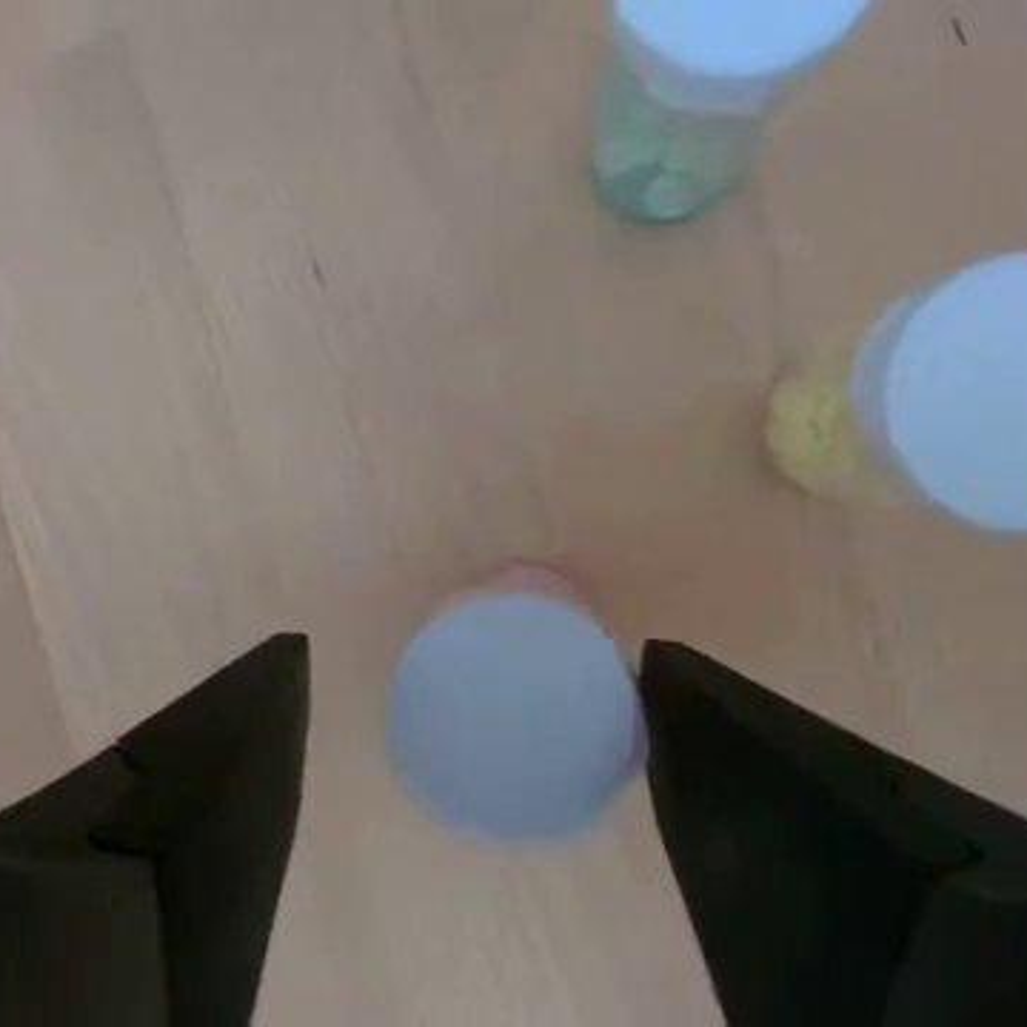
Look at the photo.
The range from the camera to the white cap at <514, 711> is 9.7 cm.
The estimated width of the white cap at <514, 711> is 2.7 cm.
